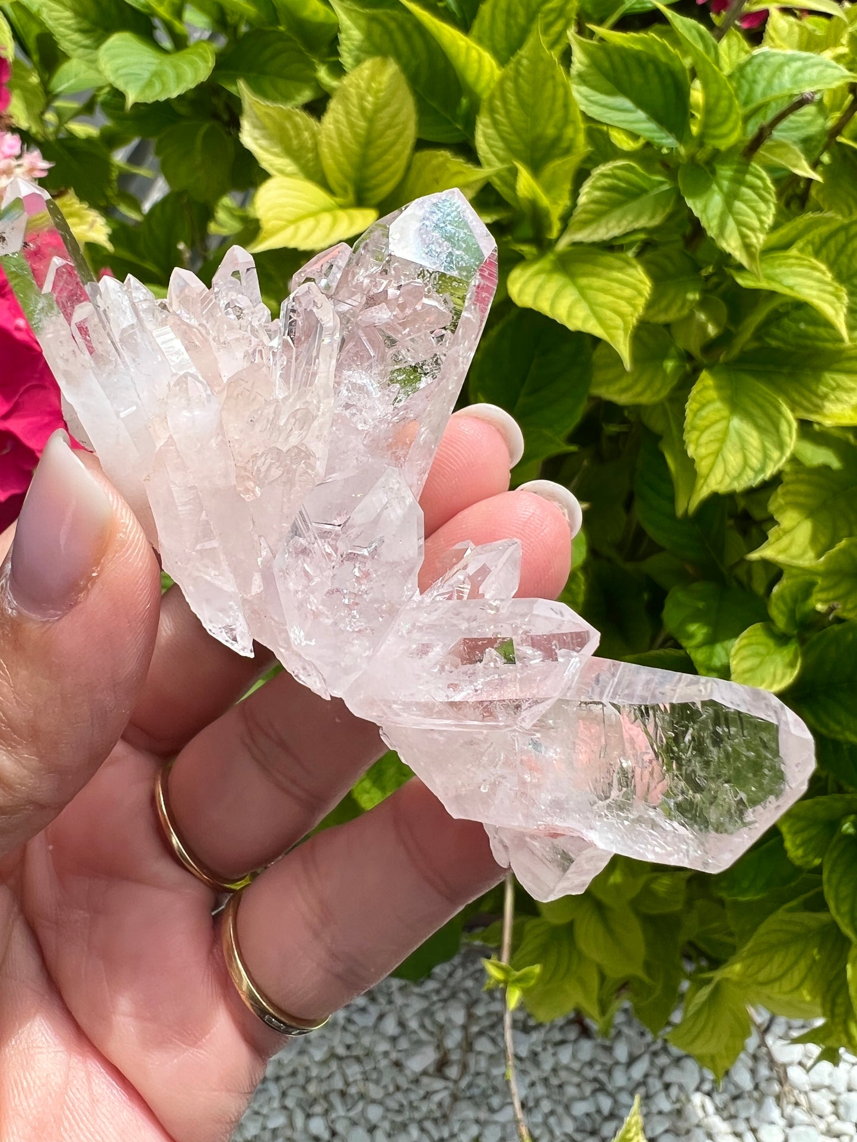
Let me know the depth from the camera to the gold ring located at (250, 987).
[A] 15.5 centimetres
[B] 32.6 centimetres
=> [A]
